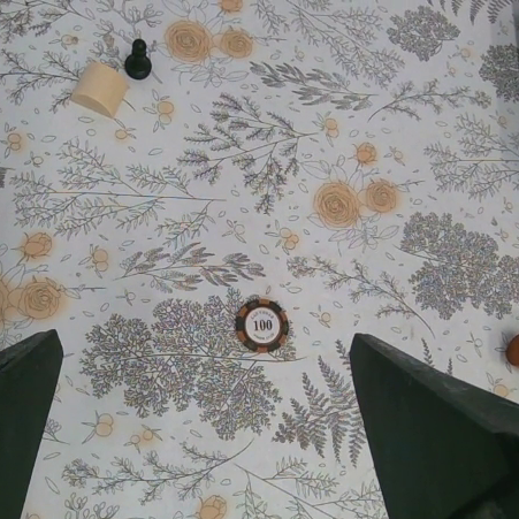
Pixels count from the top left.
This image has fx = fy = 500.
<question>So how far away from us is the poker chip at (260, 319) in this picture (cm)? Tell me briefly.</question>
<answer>Along the camera's viewing axis, the poker chip at (260, 319) is 36.5cm out.</answer>
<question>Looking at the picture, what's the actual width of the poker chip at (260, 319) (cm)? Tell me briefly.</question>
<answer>The real width of the poker chip at (260, 319) is roughly 4.0cm.</answer>
